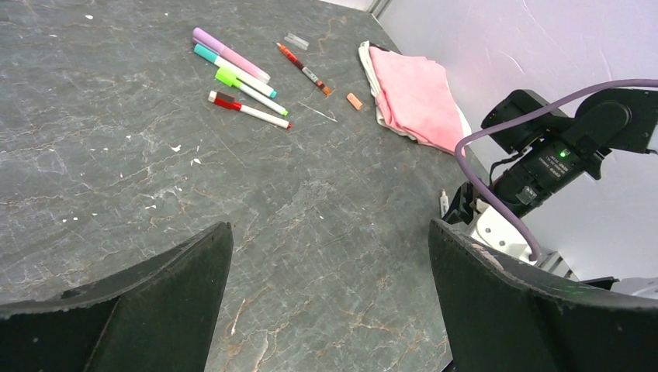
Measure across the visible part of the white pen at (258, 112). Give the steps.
Physical size ≈ 11.1 cm
Opposite edges: (209, 94), (291, 125)
Apparent size = √((291 − 209)² + (125 − 94)²) = 88 px
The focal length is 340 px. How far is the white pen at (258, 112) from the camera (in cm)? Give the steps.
Depth = focal length × physical size / apparent size = 340 × 11.1 / 88 = 42.9 cm
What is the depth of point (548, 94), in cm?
64.9
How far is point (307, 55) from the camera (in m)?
0.595
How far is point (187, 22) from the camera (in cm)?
47.8
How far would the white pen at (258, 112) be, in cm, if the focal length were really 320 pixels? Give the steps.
Depth = focal length × physical size / apparent size = 320 × 11.1 / 88 = 40.4 cm
